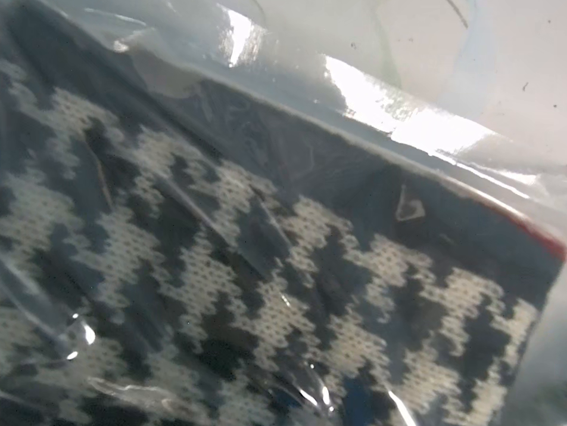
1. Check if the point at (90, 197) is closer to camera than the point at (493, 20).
Yes.
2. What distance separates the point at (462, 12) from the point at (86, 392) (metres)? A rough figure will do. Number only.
0.17
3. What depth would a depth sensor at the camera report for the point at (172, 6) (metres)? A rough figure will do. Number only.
0.13
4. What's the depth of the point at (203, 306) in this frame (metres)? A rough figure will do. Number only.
0.11
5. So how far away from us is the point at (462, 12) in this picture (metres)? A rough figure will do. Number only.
0.15
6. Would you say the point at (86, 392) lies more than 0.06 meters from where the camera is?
Yes.
